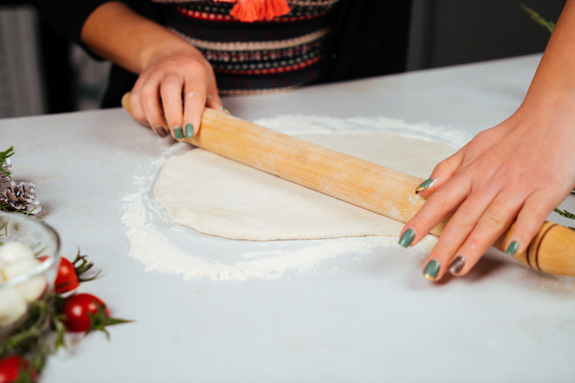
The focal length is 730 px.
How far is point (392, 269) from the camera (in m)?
0.634
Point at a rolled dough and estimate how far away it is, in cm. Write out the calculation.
Position in the image: (279, 199)
Endpoints: (163, 204), (454, 150)
Apparent size = √((454 - 163)² + (204 - 150)²) = 296 px
Physical size ≈ 30.3 cm
Depth = focal length · physical size / apparent size = 730 · 30.3 / 296 = 74.7 cm
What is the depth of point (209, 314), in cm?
57.8
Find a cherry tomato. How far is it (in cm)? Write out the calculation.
Position in the image: (71, 272)
Endpoints: (54, 281), (93, 264)
Apparent size = √((93 - 54)² + (281 - 264)²) = 43 px
Physical size ≈ 3.5 cm
Depth = focal length · physical size / apparent size = 730 · 3.5 / 43 = 59.4 cm
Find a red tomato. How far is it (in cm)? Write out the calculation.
Position in the image: (82, 311)
Endpoints: (60, 312), (109, 314)
Apparent size = √((109 - 60)² + (314 - 312)²) = 49 px
Physical size ≈ 3.7 cm
Depth = focal length · physical size / apparent size = 730 · 3.7 / 49 = 55.1 cm
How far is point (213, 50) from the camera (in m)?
1.036
